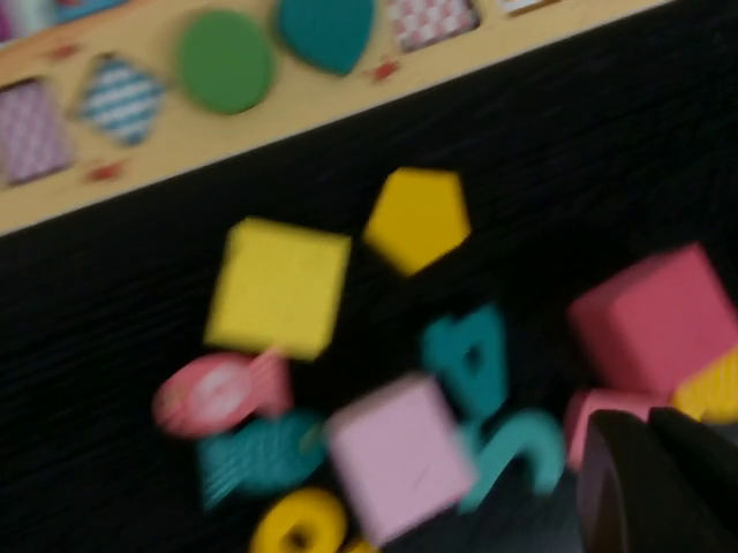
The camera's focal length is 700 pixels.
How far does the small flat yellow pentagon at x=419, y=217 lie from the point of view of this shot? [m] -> 0.250 metres
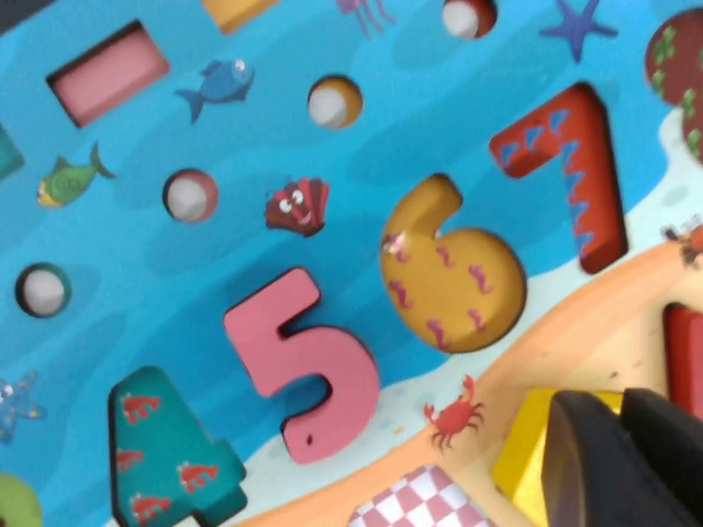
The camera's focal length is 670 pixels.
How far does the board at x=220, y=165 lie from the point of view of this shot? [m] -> 0.157 metres
